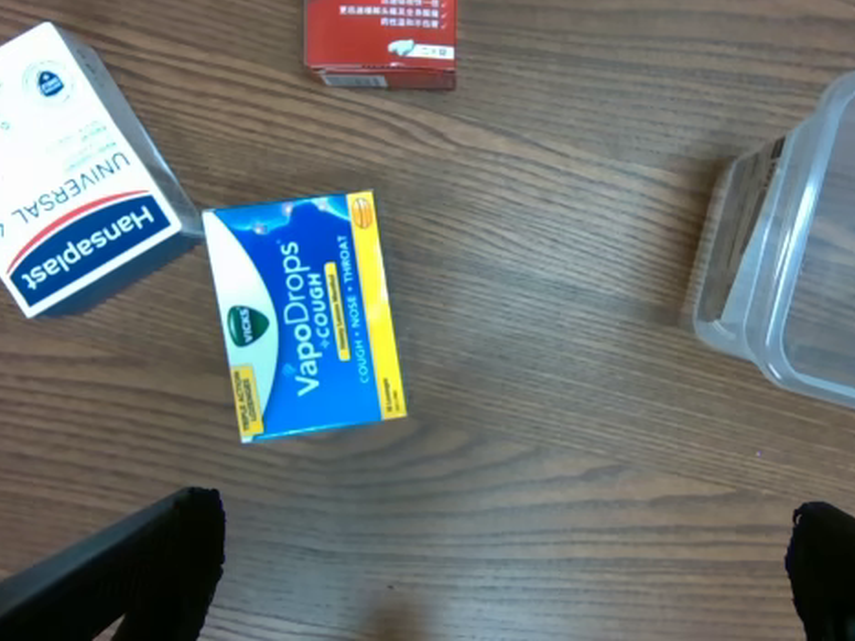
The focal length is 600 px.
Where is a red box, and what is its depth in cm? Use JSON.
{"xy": [381, 26], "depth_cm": 27.7}
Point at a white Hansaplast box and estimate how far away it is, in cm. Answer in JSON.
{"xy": [43, 174], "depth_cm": 26.0}
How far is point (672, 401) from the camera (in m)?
0.334
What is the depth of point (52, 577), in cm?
6.3
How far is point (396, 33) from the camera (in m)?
0.278
